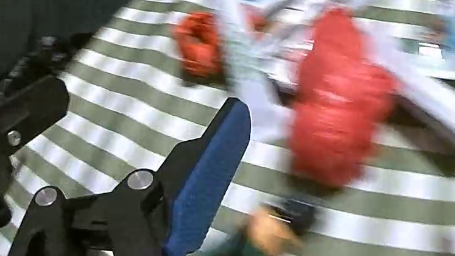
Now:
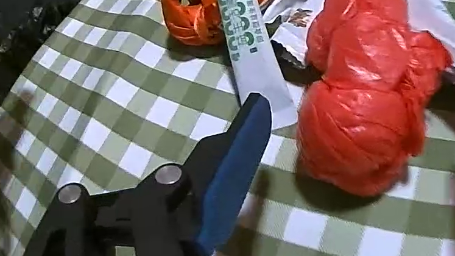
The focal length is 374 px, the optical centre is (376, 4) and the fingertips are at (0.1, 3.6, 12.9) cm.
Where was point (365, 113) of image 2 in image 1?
[330, 125]
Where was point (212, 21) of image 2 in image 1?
[213, 56]
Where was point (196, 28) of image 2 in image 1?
[203, 62]
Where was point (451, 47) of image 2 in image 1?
[400, 77]
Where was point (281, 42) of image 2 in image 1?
[270, 73]
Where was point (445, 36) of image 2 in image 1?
[396, 68]
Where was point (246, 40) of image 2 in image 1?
[241, 70]
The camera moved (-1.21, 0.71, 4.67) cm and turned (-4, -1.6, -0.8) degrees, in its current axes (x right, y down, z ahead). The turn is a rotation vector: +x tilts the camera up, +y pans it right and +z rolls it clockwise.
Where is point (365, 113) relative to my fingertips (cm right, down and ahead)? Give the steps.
Same point in image 1: (330, 125)
Lens distortion: small
Corrected for the turn = (330, 125) rotated by (4, 1.6, 0.8) degrees = (340, 96)
Disparity in x = 340 - 365 = -25 px
Pixels from centre = 340 - 376 = -36 px
Depth = (focal length · move right - pixels from centre · move ahead) / disparity = (374 · (-1.21) - (-36) · 4.67) / (-25) = (-452.54 - (-168.12)) / (-25) = -284.42 / (-25) = 11.4 cm
Right of the camera = (x - centre x) · depth / focal length = (365 - 376) · 11.4 / 374 = -0.3 cm
Down from the camera = (y - centre y) · depth / focal length = (113 - 4) · 11.4 / 374 = 3.3 cm
Offset = (right, down, depth) - fingertips = (-0.3, 3.3, 11.4) - (0.1, 3.6, 12.9) = (-0.4, -0.3, -1.5) cm
Between the fingers? yes
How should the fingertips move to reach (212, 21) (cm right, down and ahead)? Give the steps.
Same point in image 1: (213, 56)
Lens distortion: too large to triangulate
Estimated depth ≈ 16.4 cm
Right of the camera ≈ -7.7 cm
Down from the camera ≈ 0.8 cm
Offset = (right, down, depth) - fingertips = (-7.7, 0.8, 16.4) - (0.1, 3.6, 12.9) = (-7.8, -2.8, 3.5) cm
Between the fingers? no
